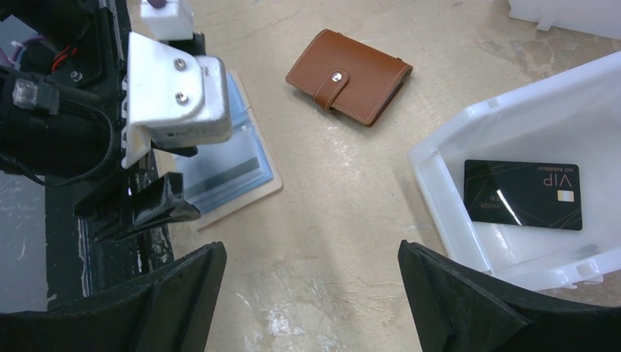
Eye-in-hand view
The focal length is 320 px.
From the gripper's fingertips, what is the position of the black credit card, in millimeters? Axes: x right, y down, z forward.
(168, -15, 111)
